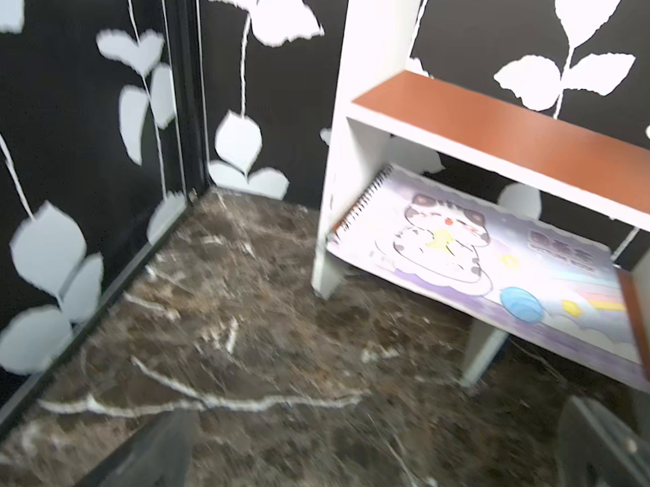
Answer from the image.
> What is the remaining forward travel for the fingers to reach the pastel cartoon notebook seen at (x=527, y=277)? Give it in inches.
9.3
> Side offset from my fingertips to the pastel cartoon notebook? Give it in inches.
right: 6.2
